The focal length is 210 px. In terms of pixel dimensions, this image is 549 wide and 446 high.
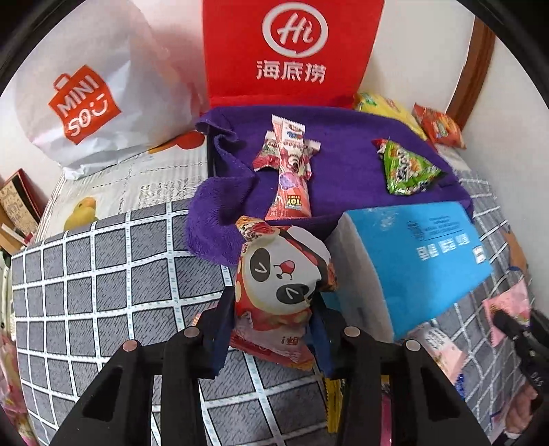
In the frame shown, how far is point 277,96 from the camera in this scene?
24.8 cm

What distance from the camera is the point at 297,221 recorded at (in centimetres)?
14.5

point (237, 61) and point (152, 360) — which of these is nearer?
point (152, 360)

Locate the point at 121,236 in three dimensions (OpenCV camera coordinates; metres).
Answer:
(-0.136, -0.001, 0.158)

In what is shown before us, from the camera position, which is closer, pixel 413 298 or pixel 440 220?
pixel 413 298

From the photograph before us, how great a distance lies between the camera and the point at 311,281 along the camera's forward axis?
93mm

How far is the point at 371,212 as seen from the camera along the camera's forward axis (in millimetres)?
126

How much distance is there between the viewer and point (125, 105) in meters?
0.162

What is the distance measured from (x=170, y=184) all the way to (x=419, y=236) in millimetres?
237

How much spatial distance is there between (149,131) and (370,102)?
0.362m

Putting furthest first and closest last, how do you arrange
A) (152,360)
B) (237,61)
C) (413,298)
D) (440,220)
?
1. (237,61)
2. (440,220)
3. (413,298)
4. (152,360)

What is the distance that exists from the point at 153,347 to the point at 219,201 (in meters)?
0.108

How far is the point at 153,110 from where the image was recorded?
0.195 m

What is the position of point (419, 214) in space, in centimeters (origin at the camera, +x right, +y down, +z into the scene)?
(11.1, -1.8, 12.9)

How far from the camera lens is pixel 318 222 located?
14.4 cm

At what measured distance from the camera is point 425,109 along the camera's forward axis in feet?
1.145

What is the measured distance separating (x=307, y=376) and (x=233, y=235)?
0.110 m

